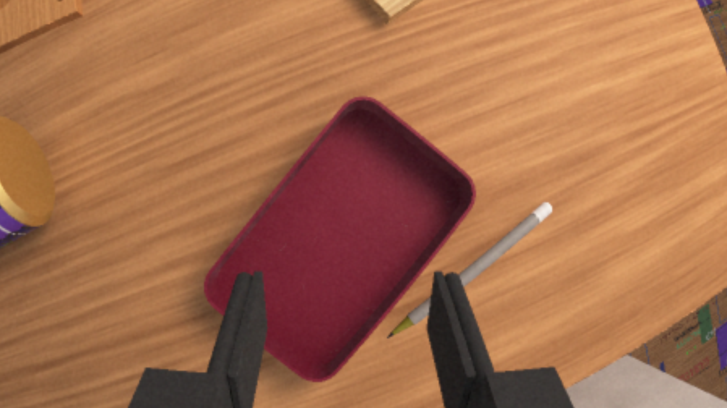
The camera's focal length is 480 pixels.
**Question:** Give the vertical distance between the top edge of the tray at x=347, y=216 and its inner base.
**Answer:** 2 cm.

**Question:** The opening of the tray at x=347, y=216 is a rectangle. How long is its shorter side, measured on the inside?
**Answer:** 8 cm.

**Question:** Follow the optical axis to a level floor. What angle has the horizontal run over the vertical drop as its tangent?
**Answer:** 4 deg.

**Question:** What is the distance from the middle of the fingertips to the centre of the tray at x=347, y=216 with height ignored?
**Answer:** 1 cm.

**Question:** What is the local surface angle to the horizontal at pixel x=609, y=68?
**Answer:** 0 deg.

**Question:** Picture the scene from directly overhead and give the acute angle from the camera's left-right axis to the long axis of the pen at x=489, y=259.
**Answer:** 37 deg.

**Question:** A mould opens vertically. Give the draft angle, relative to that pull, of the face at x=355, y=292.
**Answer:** 90 deg.

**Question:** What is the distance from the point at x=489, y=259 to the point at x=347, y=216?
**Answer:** 8 cm.

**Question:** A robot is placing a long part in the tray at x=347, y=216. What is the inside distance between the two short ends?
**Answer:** 13 cm.

